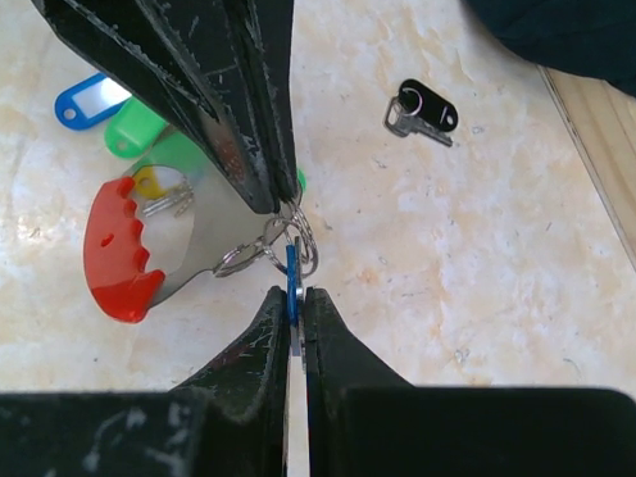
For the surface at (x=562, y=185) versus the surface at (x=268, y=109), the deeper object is the surface at (x=562, y=185).
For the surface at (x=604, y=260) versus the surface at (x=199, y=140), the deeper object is the surface at (x=604, y=260).
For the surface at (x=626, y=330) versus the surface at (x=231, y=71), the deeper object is the surface at (x=626, y=330).
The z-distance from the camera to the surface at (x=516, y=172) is 35.8 cm.
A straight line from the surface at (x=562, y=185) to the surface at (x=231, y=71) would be 33.2 cm long.
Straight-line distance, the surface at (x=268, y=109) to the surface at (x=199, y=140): 3.2 cm.
